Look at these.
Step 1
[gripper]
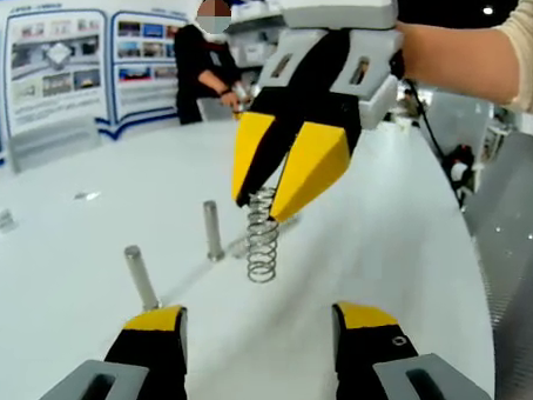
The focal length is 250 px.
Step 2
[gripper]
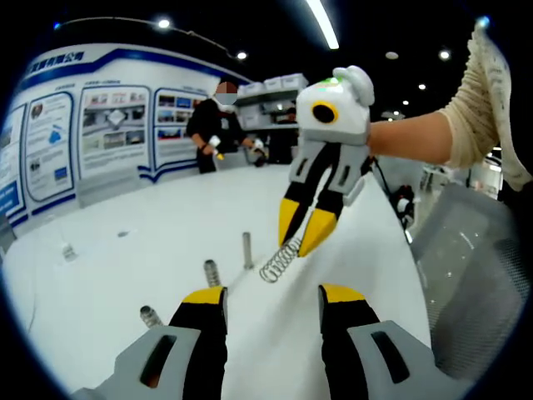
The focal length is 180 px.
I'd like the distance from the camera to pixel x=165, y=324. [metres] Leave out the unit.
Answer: 0.139
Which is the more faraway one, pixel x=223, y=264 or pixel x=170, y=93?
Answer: pixel x=170, y=93
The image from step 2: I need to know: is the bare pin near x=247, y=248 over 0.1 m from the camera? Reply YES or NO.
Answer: YES.
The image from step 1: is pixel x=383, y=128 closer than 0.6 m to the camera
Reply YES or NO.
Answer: NO.
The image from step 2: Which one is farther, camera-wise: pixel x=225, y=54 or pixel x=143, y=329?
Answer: pixel x=225, y=54
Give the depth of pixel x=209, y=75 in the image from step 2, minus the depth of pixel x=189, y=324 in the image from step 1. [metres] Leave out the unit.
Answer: 2.013
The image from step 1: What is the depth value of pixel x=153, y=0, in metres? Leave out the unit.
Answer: 1.699
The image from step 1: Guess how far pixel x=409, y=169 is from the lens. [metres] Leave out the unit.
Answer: 0.492
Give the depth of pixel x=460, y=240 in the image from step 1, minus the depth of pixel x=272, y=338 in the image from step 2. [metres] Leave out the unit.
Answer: 0.098
